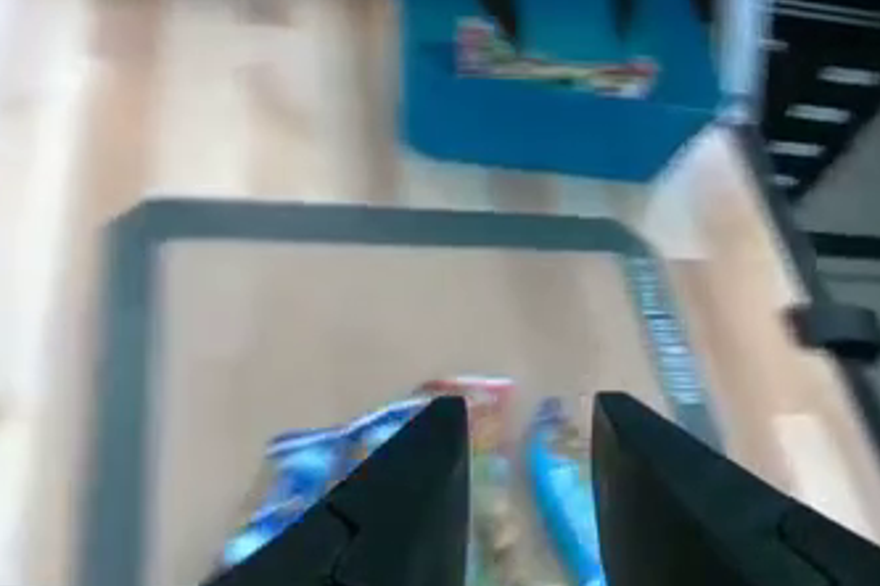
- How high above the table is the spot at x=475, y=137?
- 0.019 m.
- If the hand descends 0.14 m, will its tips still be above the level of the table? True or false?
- True.
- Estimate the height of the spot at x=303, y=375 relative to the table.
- 0.000 m.
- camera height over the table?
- 0.343 m.
